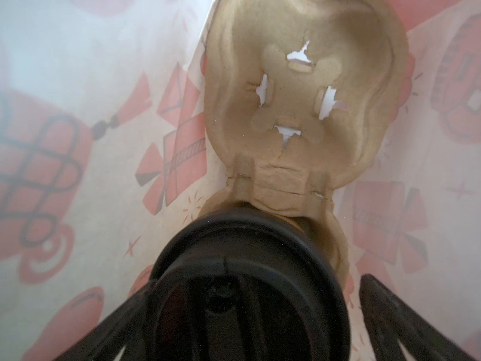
- how far is the carrier at [295, 97] away from the gripper tips
Tell me briefly.
- My estimate: 0.11 meters.
